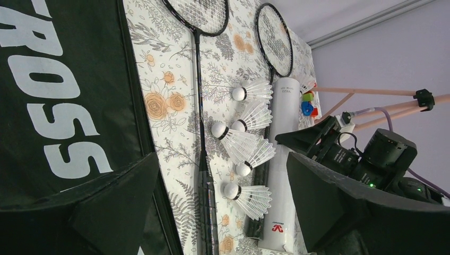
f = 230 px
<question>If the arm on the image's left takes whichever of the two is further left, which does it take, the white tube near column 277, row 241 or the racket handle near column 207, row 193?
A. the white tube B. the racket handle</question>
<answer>B</answer>
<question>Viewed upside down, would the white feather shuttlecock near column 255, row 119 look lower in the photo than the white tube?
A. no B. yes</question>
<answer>B</answer>
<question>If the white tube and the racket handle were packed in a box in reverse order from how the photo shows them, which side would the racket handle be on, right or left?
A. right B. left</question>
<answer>A</answer>
